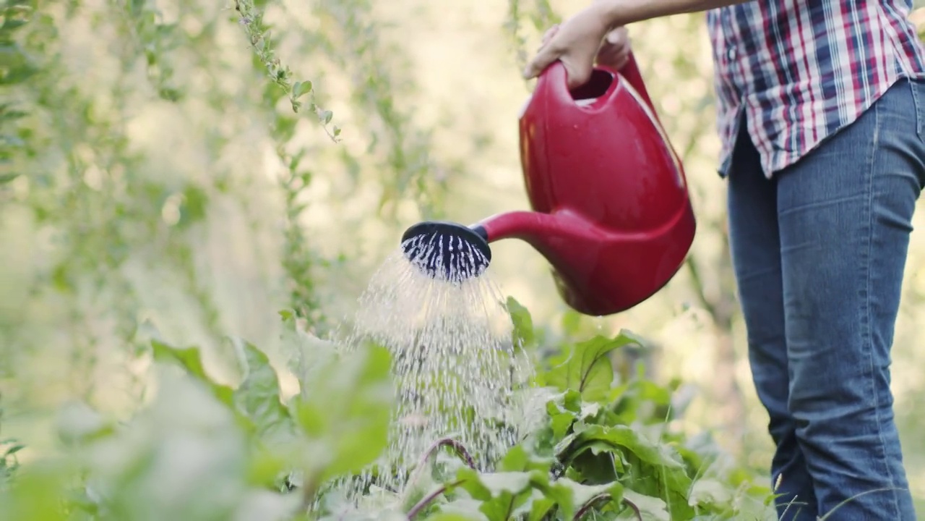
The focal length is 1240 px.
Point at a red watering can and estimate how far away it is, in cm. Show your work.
Location: (584, 197)
Endpoints: (449, 278), (665, 136)
Size in pixels = sqrt((665 - 449)**2 + (278 - 136)**2) = 258 px
Physical size ~ 37.2 cm
Distance = focal length * physical size / size in pixels = 1240 * 37.2 / 258 = 178.8 cm
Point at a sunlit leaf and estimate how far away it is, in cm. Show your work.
Location: (588, 366)
Endpoints: (558, 388), (633, 335)
Size in pixels = sqrt((633 - 558)**2 + (388 - 335)**2) = 92 px
Physical size ~ 14.0 cm
Distance = focal length * physical size / size in pixels = 1240 * 14.0 / 92 = 188.7 cm
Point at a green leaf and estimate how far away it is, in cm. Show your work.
Location: (347, 412)
Endpoints: (323, 479), (371, 346)
Size in pixels = sqrt((371 - 323)**2 + (479 - 346)**2) = 141 px
Physical size ~ 12.9 cm
Distance = focal length * physical size / size in pixels = 1240 * 12.9 / 141 = 113.4 cm
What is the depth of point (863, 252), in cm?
160.0
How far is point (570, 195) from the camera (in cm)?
177.8
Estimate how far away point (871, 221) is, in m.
1.599
